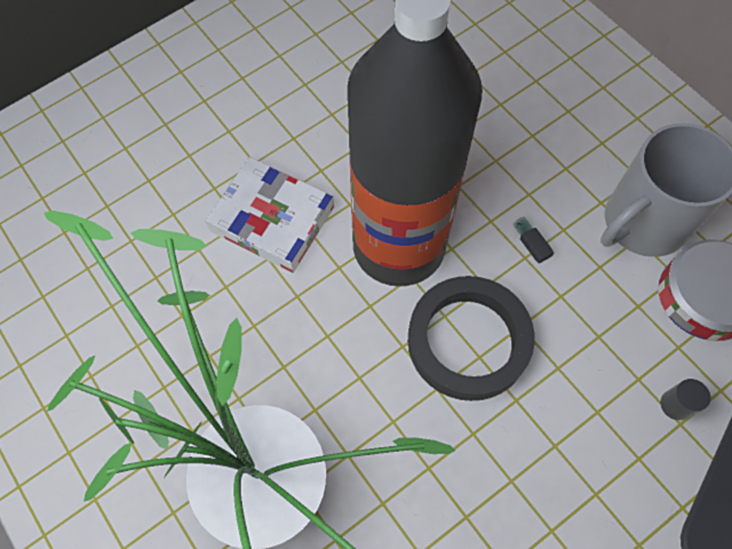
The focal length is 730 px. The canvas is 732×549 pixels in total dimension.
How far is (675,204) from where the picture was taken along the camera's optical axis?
60.0 centimetres

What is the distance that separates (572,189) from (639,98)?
0.131m

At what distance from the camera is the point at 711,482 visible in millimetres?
597

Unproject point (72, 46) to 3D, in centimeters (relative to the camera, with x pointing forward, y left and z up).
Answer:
(74.9, 30.8, 23.9)

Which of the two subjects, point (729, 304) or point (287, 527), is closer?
point (287, 527)

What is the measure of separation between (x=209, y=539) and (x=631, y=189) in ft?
1.502

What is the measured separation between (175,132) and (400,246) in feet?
0.969

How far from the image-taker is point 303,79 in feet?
2.515

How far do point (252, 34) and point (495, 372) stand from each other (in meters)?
0.450

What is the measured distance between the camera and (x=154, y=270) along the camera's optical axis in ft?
2.230

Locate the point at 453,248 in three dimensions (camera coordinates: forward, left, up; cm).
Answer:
(68.9, -8.2, 2.4)

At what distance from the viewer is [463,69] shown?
0.449 metres

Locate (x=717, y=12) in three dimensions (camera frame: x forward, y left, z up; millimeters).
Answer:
(1650, -774, 579)

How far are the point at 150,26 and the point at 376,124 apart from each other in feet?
1.492

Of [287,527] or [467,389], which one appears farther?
[467,389]

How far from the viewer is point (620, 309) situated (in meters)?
0.665

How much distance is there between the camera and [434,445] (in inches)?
18.77

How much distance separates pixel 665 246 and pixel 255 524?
428mm

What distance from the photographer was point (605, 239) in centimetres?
63.6

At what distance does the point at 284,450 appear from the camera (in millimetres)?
525
